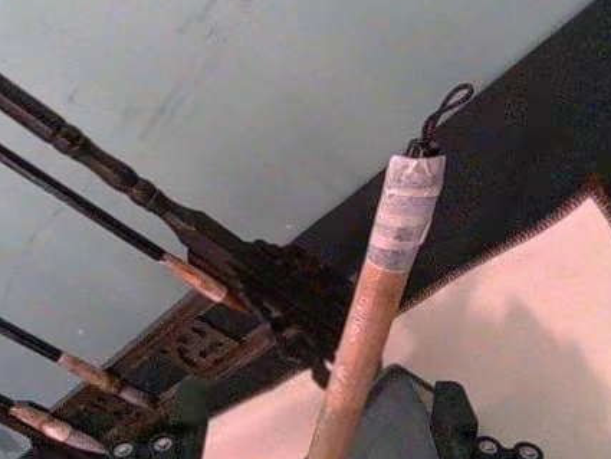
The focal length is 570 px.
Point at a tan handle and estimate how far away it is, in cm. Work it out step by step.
Location: (361, 334)
Edge pixels: (350, 306), (395, 319)
Size in the image = √((395 − 350)² + (319 − 306)²) = 47 px
Real size ≈ 1.3 cm
Depth = focal length × real size ÷ size in the image = 570 × 1.3 ÷ 47 = 15.8 cm
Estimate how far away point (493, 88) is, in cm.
38.6
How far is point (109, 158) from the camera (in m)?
0.256
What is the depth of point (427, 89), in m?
0.408
